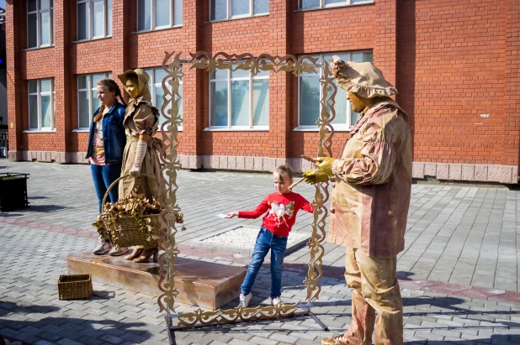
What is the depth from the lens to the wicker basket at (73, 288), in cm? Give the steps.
Edge pixels: (57, 287), (92, 287)
Actual size across the line of sight ≈ 34.6 cm
Size in the image = 92 - 57 = 35 px
Focal length ≈ 520 px
Distance = focal length × actual size / size in the image = 520 × 34.6 / 35 = 514.1 cm
